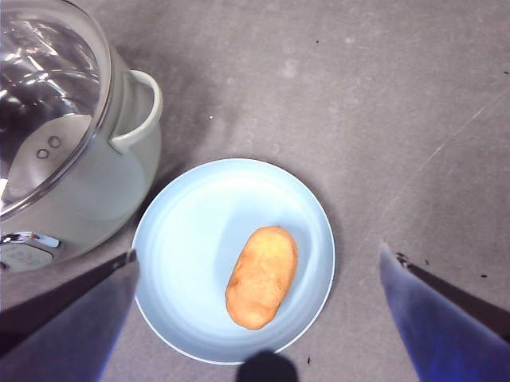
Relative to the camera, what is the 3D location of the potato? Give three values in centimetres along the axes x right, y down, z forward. (0.3, 7.0, 31.0)
